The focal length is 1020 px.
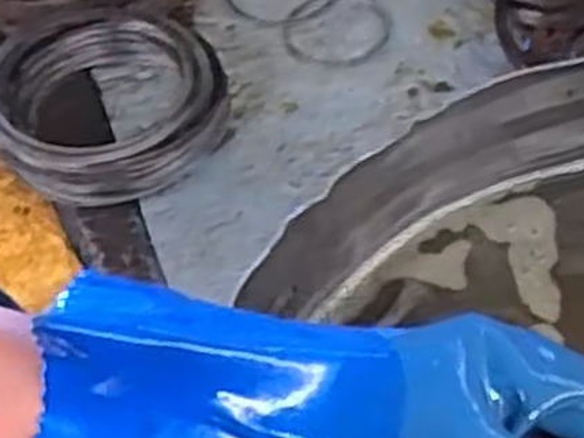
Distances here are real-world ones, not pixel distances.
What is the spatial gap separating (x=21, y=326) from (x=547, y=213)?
0.338 metres

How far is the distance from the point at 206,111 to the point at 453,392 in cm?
63.3

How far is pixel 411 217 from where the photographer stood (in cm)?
56.0

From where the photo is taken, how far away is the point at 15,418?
32.4 centimetres

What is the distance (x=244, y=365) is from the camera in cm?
31.5

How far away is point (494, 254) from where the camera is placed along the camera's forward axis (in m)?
0.553

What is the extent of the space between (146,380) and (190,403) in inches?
0.60

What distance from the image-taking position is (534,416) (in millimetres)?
328

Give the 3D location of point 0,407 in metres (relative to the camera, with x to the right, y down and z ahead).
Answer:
(-0.094, 0.061, 0.325)

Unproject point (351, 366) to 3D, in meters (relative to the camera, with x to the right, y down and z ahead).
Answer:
(0.018, 0.046, 0.321)

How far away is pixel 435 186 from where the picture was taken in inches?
21.76

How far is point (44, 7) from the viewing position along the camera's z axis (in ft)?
3.374

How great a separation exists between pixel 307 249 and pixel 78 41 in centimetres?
58.3

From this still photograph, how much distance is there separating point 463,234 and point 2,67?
1.859ft

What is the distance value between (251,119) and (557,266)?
491mm

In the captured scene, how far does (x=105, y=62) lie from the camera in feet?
3.387

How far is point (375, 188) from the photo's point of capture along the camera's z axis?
51.6cm

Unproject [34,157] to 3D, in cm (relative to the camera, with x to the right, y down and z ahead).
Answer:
(-22.5, -5.4, 88.0)
